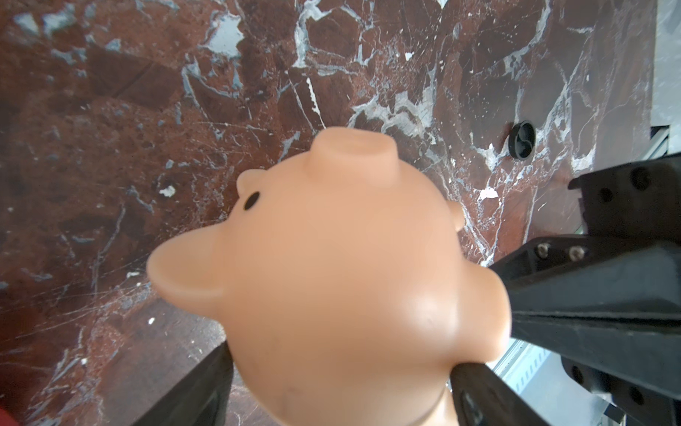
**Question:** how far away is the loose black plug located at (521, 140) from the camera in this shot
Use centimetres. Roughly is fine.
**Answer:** 25 cm.

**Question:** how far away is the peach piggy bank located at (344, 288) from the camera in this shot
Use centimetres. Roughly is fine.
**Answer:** 7 cm.

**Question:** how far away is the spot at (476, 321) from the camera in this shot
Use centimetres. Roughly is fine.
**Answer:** 7 cm.

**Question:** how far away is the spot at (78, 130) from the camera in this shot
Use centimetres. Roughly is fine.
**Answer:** 11 cm.

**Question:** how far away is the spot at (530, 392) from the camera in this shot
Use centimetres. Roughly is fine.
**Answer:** 36 cm.

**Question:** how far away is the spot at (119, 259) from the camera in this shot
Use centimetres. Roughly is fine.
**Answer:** 12 cm.

